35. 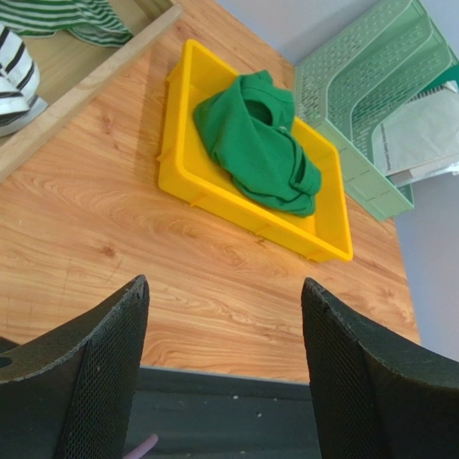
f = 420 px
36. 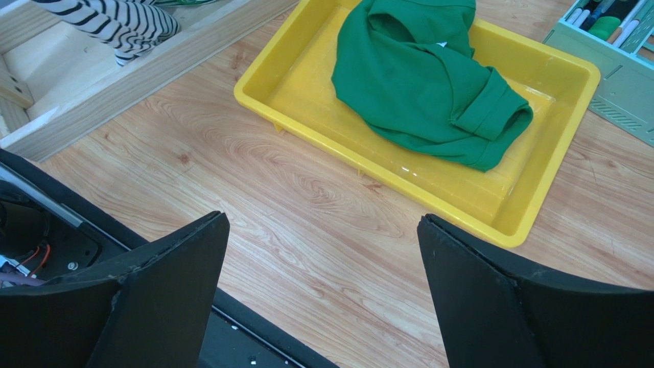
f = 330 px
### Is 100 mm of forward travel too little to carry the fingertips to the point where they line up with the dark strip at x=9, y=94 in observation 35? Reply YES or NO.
YES.

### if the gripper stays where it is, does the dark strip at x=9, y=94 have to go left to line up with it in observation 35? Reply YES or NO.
NO.

